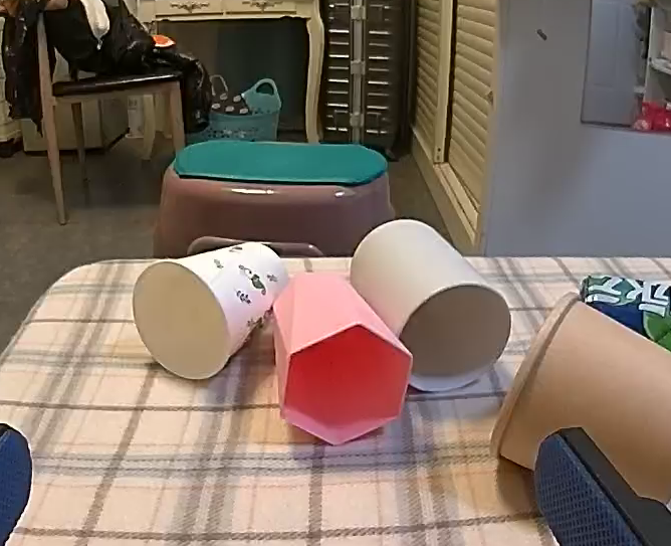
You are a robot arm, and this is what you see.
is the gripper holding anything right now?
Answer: no, the gripper isn't holding anything.
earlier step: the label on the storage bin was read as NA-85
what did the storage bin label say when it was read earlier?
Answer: NA-85
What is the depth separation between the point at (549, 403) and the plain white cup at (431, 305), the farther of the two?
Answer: 7.4 cm
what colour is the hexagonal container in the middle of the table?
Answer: pink
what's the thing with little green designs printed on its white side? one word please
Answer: cup
